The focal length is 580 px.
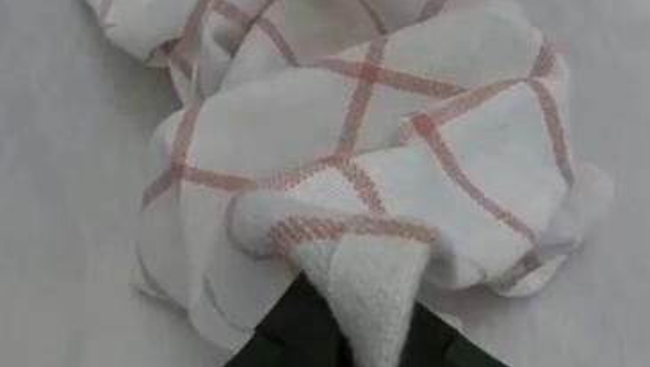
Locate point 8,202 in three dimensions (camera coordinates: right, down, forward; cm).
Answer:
(-15.7, 0.9, 27.6)

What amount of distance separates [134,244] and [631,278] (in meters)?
0.259

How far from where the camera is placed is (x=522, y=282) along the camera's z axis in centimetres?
29.5

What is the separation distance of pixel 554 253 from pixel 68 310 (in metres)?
0.237

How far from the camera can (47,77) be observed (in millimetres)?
322

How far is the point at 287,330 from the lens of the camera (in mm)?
74

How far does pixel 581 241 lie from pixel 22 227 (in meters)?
0.283

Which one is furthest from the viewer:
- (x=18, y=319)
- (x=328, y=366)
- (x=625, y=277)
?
(x=625, y=277)

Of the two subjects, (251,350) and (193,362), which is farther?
(193,362)

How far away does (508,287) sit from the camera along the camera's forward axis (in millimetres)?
293

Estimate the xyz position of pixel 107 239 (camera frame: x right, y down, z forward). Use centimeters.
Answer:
(-10.6, 2.7, 27.5)

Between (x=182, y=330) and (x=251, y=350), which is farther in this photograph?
(x=182, y=330)

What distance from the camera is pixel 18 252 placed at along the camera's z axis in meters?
0.264

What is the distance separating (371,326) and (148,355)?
0.650 feet

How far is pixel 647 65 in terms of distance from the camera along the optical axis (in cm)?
41.7

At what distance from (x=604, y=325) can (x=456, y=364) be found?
0.268 meters

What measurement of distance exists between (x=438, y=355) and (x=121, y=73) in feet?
1.008

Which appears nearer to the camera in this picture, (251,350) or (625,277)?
(251,350)

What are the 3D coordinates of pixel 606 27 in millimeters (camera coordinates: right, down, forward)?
(204, -114, 434)

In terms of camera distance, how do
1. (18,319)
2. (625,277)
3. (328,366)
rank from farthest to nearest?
(625,277)
(18,319)
(328,366)

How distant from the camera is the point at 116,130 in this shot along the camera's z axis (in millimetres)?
311

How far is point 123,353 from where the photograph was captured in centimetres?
24.8

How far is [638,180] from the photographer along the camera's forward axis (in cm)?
35.7
